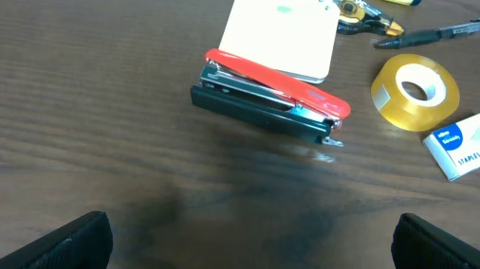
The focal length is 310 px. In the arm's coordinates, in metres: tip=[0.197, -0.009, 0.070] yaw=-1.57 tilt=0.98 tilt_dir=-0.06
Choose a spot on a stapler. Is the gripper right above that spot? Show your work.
Stapler: pixel (244, 91)
Going straight down, the gripper lands at: (235, 259)
Error right in the image ≈ 0.002 m
Error up in the image ≈ 0.097 m
Image right, in the arm's axes = (cos(yaw), sin(yaw)) = (cos(-1.57), sin(-1.57)) = (0.001, -1.000)
Image up, in the arm's axes = (-sin(yaw), cos(yaw)) = (1.000, 0.001)
Move = error right × image right + error up × image up = 0.002 × (0.001, -1.000) + 0.097 × (1.000, 0.001) = (0.097, -0.002) m
Target = tip + move = (0.197, -0.009) + (0.097, -0.002) = (0.294, -0.011) m
Length of the move = √(0.097² + (-0.002)²) = 0.097 m
Lined up (within 0.02 m)? 0.097 ≥ 0.02, so no
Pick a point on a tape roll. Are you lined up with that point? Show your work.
Tape roll: pixel (415, 115)
Going straight down, the gripper lands at: (235, 259)
Error right in the image ≈ 0.116 m
Error up in the image ≈ 0.087 m
Image right, in the arm's axes = (cos(yaw), sin(yaw)) = (cos(-1.57), sin(-1.57)) = (0.001, -1.000)
Image up, in the arm's axes = (-sin(yaw), cos(yaw)) = (1.000, 0.001)
Move = error right × image right + error up × image up = 0.116 × (0.001, -1.000) + 0.087 × (1.000, 0.001) = (0.087, -0.116) m
Target = tip + move = (0.197, -0.009) + (0.087, -0.116) = (0.284, -0.125) m
Length of the move = √(0.087² + (-0.116)²) = 0.145 m
Lined up (within 0.02 m)? 0.145 ≥ 0.02, so no
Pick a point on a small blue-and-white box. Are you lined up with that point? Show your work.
Small blue-and-white box: pixel (473, 142)
Going straight down, the gripper lands at: (235, 259)
Error right in the image ≈ 0.151 m
Error up in the image ≈ 0.069 m
Image right, in the arm's axes = (cos(yaw), sin(yaw)) = (cos(-1.57), sin(-1.57)) = (0.001, -1.000)
Image up, in the arm's axes = (-sin(yaw), cos(yaw)) = (1.000, 0.001)
Move = error right × image right + error up × image up = 0.151 × (0.001, -1.000) + 0.069 × (1.000, 0.001) = (0.069, -0.151) m
Target = tip + move = (0.197, -0.009) + (0.069, -0.151) = (0.266, -0.160) m
Length of the move = √(0.069² + (-0.151)²) = 0.166 m
Lined up (within 0.02 m)? 0.166 ≥ 0.02, so no
